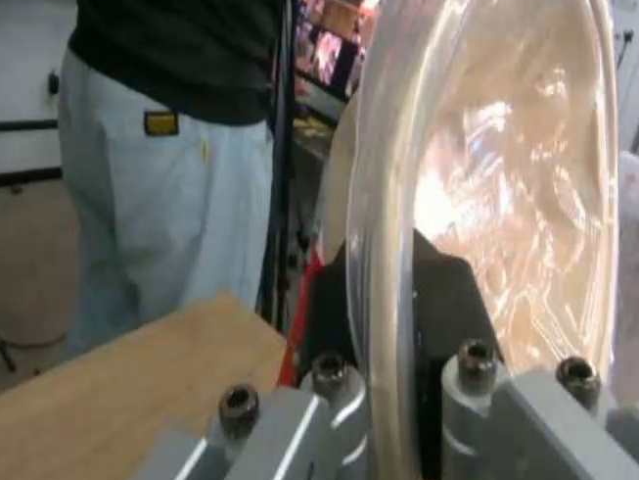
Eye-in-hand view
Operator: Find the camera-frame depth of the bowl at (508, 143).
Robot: ~19 centimetres.
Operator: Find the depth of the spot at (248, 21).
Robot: ~77 centimetres.
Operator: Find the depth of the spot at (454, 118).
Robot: ~18 centimetres.
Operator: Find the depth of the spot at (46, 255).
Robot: ~195 centimetres.
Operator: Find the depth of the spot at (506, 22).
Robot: ~17 centimetres.
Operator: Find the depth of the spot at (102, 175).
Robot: ~79 centimetres.
